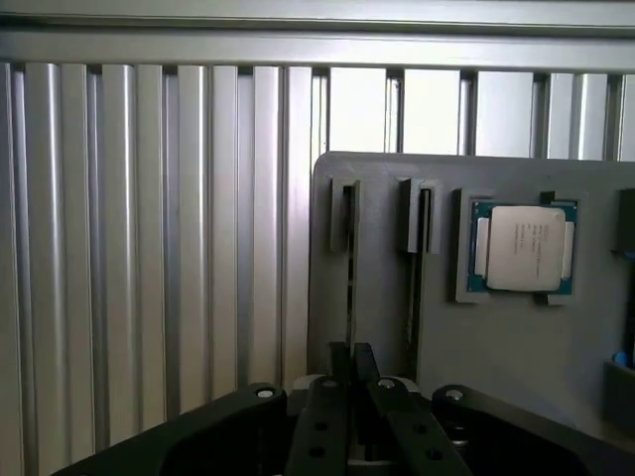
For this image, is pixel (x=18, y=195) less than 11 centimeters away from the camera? No.
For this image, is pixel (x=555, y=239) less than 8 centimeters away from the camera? No.
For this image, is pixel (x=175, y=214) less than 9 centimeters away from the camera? No.
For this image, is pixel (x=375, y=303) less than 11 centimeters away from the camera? No.
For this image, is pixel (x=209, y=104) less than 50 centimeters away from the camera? Yes.
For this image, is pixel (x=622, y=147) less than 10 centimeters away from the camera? No.
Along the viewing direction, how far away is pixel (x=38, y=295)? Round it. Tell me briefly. Around 21 centimeters.
